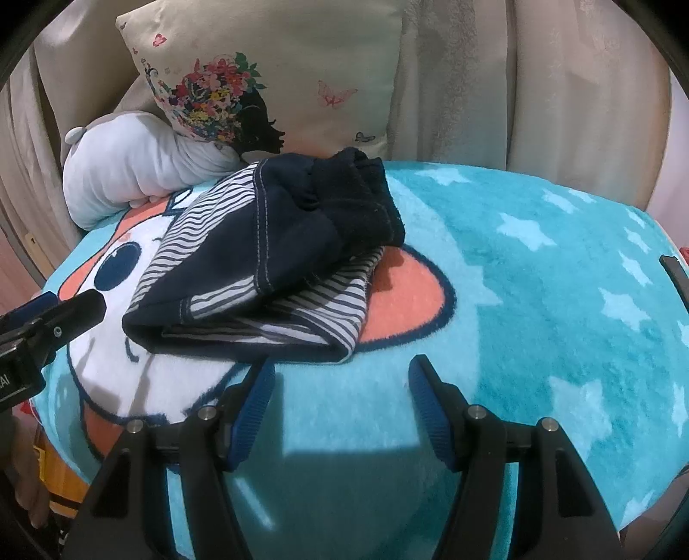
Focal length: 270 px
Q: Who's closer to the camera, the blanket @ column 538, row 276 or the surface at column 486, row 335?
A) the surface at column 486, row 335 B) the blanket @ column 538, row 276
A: A
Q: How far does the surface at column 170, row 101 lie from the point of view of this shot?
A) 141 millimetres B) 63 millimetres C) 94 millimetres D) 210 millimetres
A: D
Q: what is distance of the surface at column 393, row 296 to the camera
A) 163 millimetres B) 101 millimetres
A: A
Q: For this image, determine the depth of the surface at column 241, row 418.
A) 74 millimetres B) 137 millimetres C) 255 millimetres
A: A
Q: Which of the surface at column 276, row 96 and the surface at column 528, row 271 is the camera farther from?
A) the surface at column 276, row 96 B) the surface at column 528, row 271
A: A
